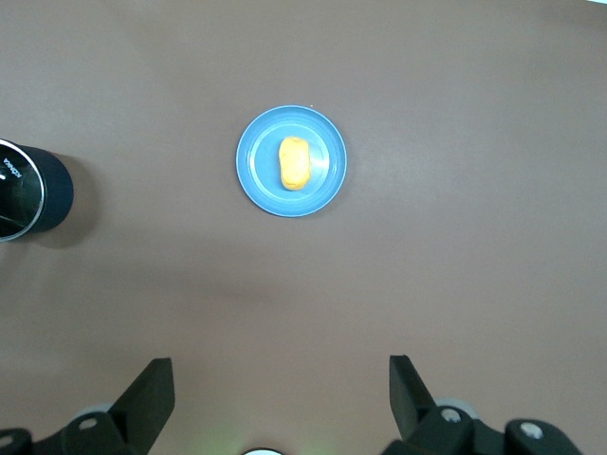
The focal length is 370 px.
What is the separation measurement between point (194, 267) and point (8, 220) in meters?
0.323

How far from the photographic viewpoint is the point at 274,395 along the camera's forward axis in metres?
0.726

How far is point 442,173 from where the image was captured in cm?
67.8

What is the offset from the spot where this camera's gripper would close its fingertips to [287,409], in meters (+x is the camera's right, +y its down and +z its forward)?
(-0.025, 0.302, 0.565)

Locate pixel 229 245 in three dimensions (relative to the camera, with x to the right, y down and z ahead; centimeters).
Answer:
(-14.5, 3.0, 69.5)

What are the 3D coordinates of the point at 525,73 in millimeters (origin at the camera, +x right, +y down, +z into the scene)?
(399, -282, 658)

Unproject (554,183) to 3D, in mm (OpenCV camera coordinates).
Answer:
(464, -85, 678)

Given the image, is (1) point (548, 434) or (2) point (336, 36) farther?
(2) point (336, 36)

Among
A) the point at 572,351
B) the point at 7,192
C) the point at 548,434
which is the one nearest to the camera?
the point at 548,434

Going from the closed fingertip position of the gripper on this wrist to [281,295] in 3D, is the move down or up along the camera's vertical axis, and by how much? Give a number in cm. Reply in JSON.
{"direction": "down", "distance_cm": 6.7}

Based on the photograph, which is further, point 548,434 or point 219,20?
point 219,20

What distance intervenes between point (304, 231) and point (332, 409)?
360mm

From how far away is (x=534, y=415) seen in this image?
726 mm

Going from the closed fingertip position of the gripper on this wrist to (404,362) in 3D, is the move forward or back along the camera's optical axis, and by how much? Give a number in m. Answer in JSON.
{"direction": "back", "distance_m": 0.026}

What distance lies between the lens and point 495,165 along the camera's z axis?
67.5cm

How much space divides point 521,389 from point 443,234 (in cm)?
35.1

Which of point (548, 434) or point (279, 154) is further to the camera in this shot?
point (279, 154)

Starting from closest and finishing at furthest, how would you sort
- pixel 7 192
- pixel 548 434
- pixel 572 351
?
pixel 548 434, pixel 7 192, pixel 572 351

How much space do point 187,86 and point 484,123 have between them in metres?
0.546

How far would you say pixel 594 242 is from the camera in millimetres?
689

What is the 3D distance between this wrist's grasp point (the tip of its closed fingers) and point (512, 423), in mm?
93

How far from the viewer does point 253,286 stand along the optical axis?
703 millimetres

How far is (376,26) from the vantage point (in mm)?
651

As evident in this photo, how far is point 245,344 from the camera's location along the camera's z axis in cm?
71.5

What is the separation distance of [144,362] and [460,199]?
687mm

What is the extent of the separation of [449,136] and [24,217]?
2.520 ft

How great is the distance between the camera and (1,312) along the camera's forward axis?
2.334 feet
